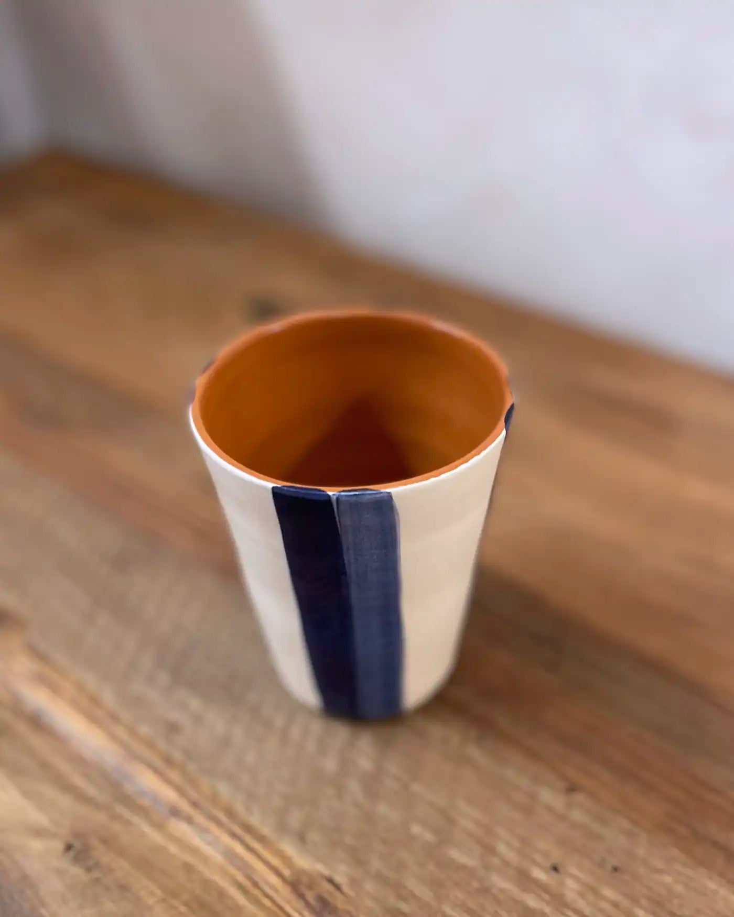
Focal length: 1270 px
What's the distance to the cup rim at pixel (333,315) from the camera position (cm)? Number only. 37.0
